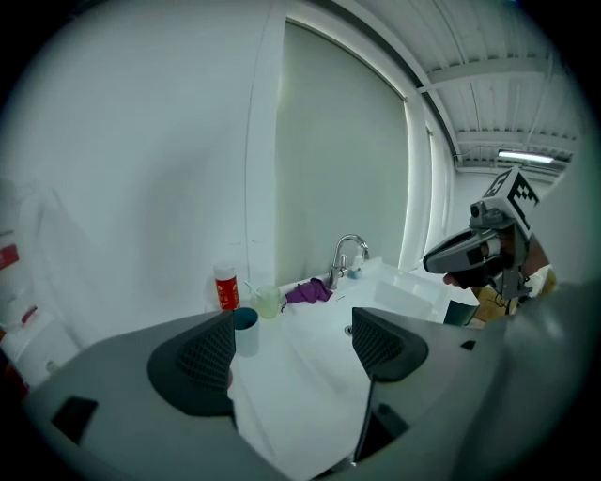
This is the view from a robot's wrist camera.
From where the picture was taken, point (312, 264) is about 0.79 metres away.
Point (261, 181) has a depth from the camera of 0.43 metres.
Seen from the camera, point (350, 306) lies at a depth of 0.61 metres.
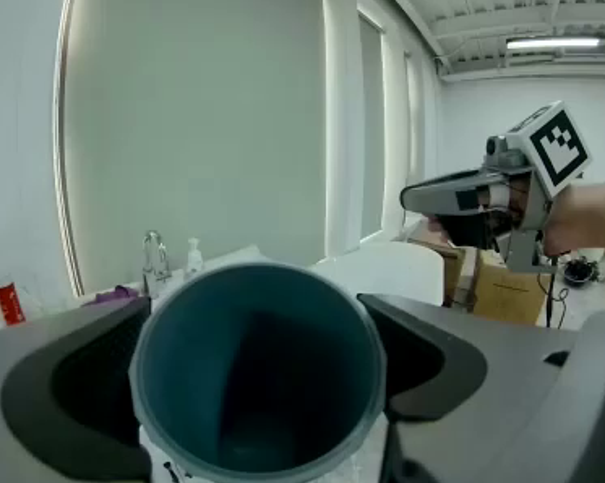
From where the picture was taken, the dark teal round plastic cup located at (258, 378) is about 0.12 metres away.
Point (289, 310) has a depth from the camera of 0.10 metres.
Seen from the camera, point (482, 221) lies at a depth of 0.26 metres.
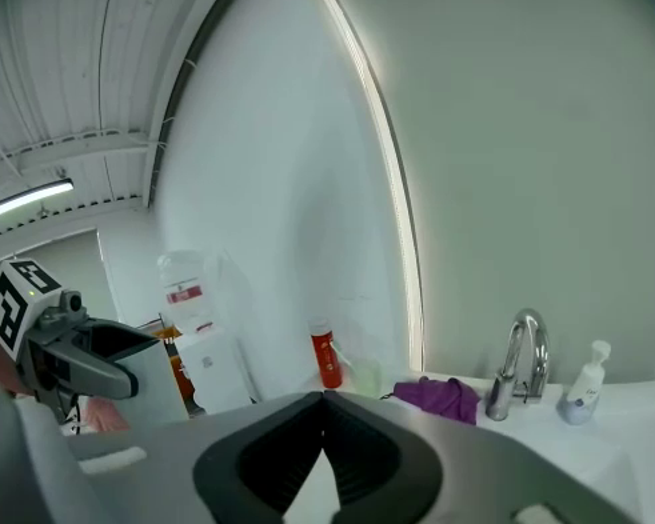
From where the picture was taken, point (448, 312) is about 0.51 metres away.
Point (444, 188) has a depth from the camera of 0.48 metres.
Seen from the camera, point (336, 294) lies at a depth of 0.56 metres.
